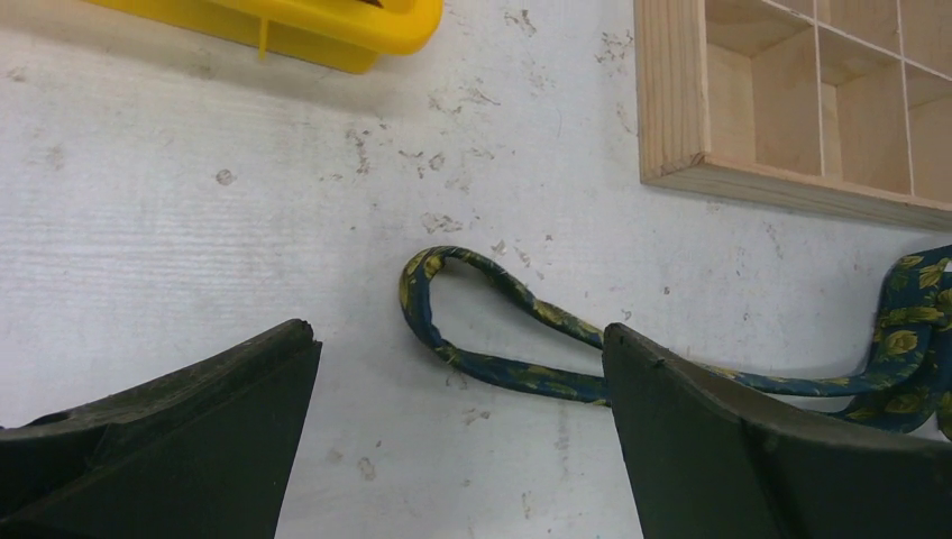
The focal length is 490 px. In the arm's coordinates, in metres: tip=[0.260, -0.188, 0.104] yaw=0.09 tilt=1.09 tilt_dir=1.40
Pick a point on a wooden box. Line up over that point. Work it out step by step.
Wooden box: at (795, 89)
Spot straight below the gripper: (377, 334)
Offset right in the image ≈ 0.274 m
Offset up in the image ≈ 0.172 m
Image right, in the arm's axes = (cos(yaw), sin(yaw)) = (cos(0.09), sin(0.09)) = (0.996, 0.090)
Image up, in the arm's axes = (-sin(yaw), cos(yaw)) = (-0.090, 0.996)
Move = offset right × image right + offset up × image up = 0.274 × (0.996, 0.090) + 0.172 × (-0.090, 0.996) = (0.257, 0.196) m
Target = tip + move = (0.260, -0.188) + (0.257, 0.196) = (0.517, 0.008) m
Distance to move = √(0.257² + 0.196²) = 0.323 m
Lined up before the move (within 0.02 m)? 0.323 ≥ 0.02, so no
